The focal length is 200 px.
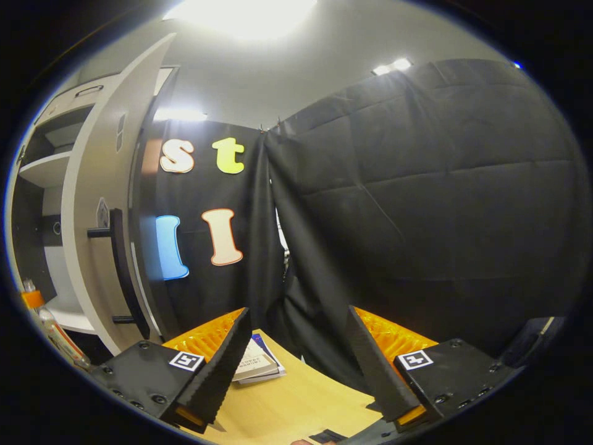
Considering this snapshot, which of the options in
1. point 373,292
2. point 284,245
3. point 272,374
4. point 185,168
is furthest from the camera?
point 284,245

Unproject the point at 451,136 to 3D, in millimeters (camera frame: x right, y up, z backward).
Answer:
(455, 292, -390)

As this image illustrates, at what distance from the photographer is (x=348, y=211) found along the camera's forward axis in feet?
2.317

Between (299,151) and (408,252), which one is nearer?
(408,252)

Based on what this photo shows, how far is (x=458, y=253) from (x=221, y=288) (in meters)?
0.982

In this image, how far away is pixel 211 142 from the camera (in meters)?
0.930

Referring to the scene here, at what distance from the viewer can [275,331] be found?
996 millimetres

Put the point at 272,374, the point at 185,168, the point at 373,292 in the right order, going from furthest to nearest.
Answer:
1. the point at 185,168
2. the point at 373,292
3. the point at 272,374

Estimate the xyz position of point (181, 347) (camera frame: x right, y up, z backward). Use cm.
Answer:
(-6.4, -7.7, -7.3)

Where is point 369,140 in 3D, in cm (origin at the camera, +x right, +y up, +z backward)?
(26.0, 33.6, -62.0)

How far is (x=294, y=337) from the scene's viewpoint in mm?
1007

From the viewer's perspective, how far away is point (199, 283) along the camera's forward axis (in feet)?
2.641

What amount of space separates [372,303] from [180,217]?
905 mm

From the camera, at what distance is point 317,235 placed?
2.805 ft

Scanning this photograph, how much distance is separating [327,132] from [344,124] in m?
0.100

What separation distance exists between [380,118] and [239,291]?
42.62 inches

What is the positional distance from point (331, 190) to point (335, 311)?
0.599 meters

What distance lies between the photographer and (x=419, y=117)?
45.8 cm

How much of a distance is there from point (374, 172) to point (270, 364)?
0.797m

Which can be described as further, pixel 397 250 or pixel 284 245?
pixel 284 245

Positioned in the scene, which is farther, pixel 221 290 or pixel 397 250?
pixel 221 290

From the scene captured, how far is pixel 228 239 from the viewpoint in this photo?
3.071ft

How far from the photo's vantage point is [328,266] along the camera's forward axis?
2.691 ft
